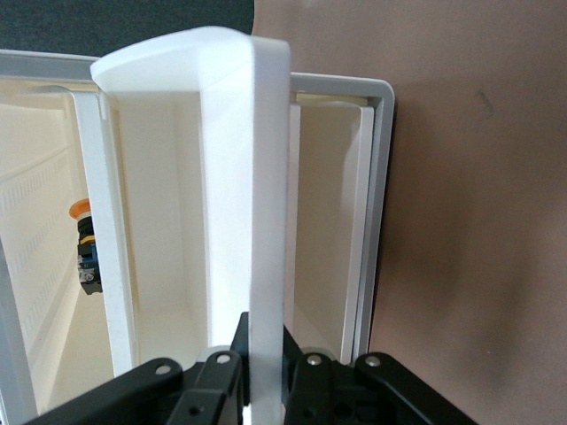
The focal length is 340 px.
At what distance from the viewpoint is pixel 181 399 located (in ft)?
0.297

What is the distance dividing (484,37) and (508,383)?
0.690 ft

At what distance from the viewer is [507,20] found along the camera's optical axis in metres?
0.193

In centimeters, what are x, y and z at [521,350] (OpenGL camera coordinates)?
(13.7, -7.8, -19.8)

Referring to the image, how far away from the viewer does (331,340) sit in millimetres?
360

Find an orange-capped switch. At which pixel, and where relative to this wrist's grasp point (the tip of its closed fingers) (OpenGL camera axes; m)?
(85, 252), offset (-0.145, 0.034, -0.100)

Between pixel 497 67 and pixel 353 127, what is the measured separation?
0.116 meters

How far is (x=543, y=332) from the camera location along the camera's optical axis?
0.609 ft

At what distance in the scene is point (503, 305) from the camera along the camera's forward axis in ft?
0.676

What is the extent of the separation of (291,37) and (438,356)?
0.408 meters

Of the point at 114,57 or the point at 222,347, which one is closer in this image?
the point at 222,347

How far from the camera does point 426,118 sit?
252 mm

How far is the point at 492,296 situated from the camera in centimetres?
21.2

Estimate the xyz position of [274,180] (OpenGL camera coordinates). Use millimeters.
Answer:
(-4, 12, -114)

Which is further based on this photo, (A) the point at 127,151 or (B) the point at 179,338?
(B) the point at 179,338

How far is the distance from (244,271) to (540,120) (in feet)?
0.573

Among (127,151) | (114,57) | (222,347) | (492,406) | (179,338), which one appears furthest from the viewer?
(179,338)

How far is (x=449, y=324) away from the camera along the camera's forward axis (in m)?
0.244
